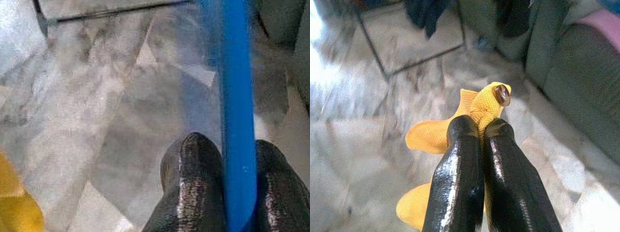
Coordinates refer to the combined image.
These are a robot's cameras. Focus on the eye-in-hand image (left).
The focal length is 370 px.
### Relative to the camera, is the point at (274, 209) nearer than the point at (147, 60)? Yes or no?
Yes.

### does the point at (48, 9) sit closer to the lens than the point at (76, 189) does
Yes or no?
No.

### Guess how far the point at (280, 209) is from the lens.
Around 6.0 centimetres.

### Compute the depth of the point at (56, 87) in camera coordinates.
Around 109.0 centimetres.

